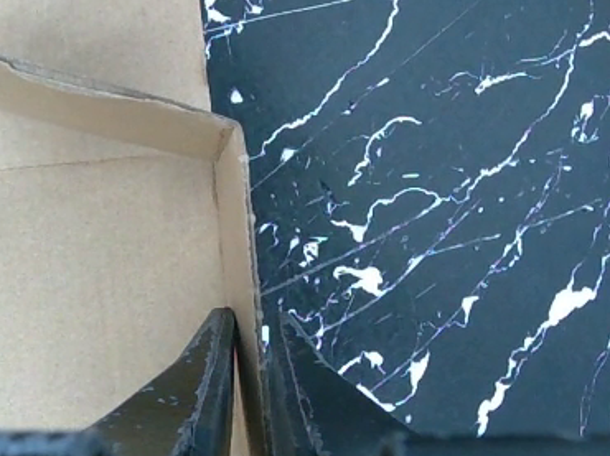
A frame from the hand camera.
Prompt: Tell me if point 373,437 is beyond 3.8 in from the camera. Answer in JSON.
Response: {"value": false}

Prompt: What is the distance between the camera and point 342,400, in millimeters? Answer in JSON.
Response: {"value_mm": 91}

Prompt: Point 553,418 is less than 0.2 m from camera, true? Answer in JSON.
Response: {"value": false}

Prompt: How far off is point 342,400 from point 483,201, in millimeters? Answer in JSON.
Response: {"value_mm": 191}

